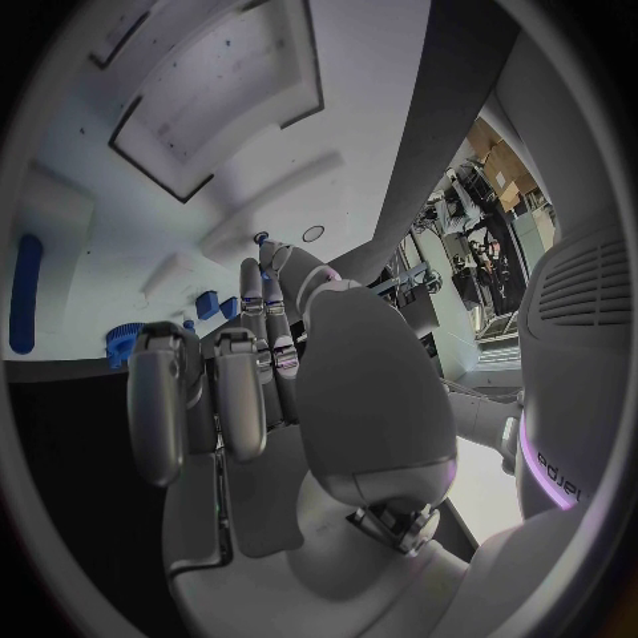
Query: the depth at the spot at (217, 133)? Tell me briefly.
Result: About 1.7 inches.
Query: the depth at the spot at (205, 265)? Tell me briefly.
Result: About 5.1 inches.
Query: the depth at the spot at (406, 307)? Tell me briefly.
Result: About 58.9 inches.
